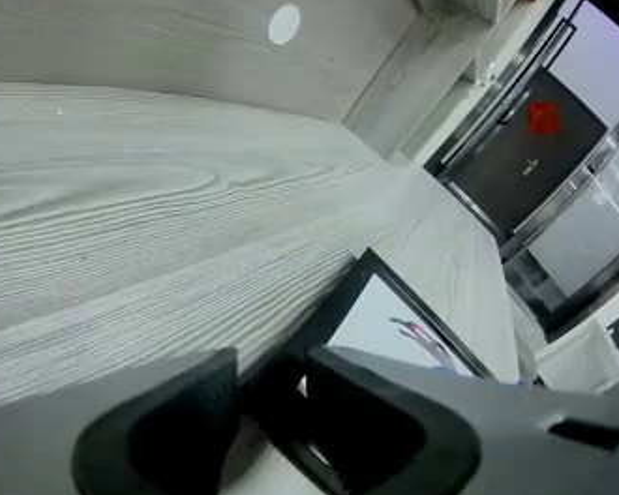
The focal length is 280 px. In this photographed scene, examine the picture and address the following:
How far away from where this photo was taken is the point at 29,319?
0.223 feet

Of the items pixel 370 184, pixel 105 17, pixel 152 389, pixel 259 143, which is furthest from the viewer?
pixel 370 184

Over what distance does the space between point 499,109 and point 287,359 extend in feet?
8.87

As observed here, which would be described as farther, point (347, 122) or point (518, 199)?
point (518, 199)

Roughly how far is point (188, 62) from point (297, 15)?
146 mm

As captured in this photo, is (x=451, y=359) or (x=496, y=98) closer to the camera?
(x=451, y=359)

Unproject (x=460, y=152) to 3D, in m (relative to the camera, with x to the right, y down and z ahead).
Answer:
(1.364, -0.812, 2.327)

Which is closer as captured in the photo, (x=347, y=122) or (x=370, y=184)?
(x=370, y=184)

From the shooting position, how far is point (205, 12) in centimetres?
18.9

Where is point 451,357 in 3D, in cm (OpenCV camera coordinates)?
(10.1, 7.9, 19.1)

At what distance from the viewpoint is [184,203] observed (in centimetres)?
14.9

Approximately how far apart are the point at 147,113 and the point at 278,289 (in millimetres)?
174

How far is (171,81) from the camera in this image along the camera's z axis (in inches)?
8.74

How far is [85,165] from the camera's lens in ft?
0.39

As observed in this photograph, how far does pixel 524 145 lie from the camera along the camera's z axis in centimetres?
203.1

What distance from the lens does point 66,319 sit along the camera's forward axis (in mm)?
77

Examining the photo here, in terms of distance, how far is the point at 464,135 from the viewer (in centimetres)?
224.8

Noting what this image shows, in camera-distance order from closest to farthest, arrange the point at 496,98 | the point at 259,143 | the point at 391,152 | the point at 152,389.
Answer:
the point at 152,389, the point at 259,143, the point at 391,152, the point at 496,98

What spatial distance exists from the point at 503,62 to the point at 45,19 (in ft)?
7.39

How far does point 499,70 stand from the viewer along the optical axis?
150.0 cm

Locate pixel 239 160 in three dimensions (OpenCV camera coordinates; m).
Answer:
(-0.057, -0.071, 0.218)

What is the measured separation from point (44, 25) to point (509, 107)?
2.74m

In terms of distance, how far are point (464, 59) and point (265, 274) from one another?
0.52 meters
